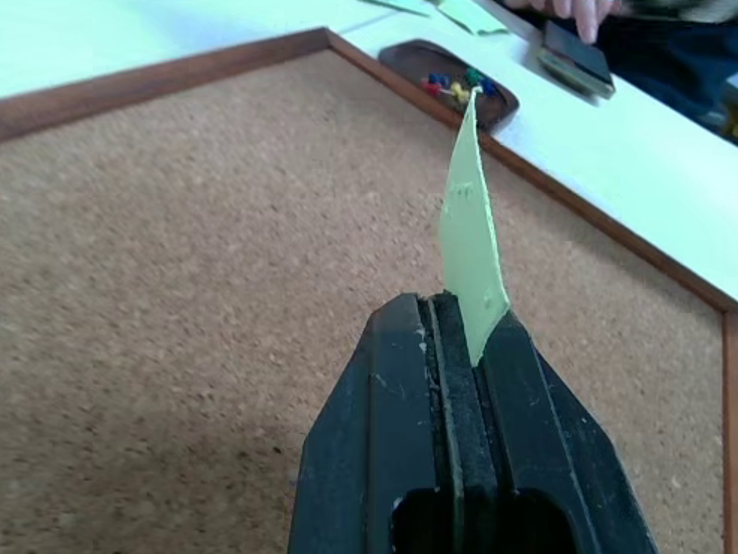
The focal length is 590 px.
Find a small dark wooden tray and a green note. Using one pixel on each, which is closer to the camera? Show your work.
Small dark wooden tray: at (415, 59), depth ≈ 41.4 cm
Green note: at (458, 9), depth ≈ 58.9 cm
Depths: 41.4 < 58.9
Closer to the camera: small dark wooden tray
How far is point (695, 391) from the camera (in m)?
0.254
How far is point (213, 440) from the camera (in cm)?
14.9
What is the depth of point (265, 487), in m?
0.146
